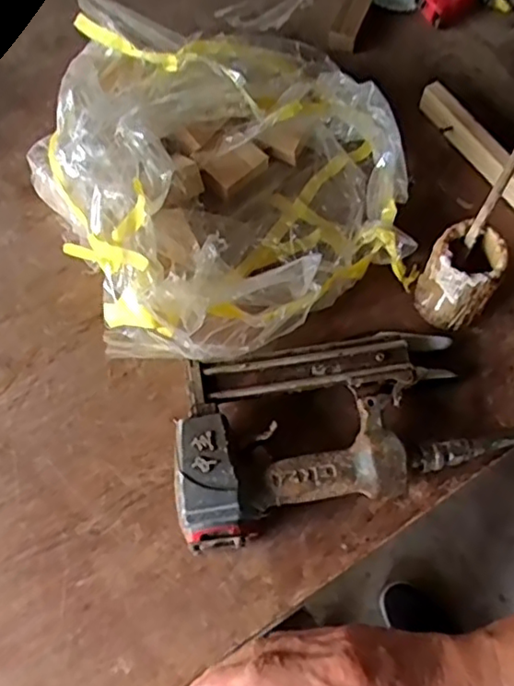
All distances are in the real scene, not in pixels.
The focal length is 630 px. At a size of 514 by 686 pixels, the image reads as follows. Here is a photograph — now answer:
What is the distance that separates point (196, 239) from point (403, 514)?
31.6 cm

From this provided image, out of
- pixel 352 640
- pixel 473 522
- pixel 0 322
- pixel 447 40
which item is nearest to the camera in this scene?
pixel 352 640

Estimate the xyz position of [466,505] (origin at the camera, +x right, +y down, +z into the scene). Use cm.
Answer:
(40.1, 31.2, 120.8)

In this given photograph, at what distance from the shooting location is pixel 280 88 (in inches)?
24.90

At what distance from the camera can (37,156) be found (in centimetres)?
62.3

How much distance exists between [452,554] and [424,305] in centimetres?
73.0

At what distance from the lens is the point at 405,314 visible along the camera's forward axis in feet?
2.10

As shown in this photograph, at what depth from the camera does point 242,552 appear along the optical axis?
531 mm

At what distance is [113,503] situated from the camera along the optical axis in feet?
1.80

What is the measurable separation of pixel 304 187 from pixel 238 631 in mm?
437

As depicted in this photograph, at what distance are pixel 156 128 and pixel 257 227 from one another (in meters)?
0.14

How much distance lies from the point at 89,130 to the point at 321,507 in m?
0.39

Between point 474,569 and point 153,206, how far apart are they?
0.96m

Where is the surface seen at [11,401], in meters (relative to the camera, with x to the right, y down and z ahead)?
(-0.227, 0.054, 0.585)

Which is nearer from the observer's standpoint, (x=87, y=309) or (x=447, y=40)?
(x=87, y=309)

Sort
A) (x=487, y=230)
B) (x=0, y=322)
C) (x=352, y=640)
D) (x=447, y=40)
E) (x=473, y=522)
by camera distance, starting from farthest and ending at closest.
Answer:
(x=473, y=522), (x=447, y=40), (x=0, y=322), (x=487, y=230), (x=352, y=640)

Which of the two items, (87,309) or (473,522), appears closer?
(87,309)

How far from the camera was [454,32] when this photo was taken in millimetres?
746

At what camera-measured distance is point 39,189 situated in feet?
2.10

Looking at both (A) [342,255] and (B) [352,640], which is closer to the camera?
(B) [352,640]

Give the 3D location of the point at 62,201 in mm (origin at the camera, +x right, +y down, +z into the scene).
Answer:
(-189, -137, 615)

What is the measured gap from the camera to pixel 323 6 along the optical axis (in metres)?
0.77

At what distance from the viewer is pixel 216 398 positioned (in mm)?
548
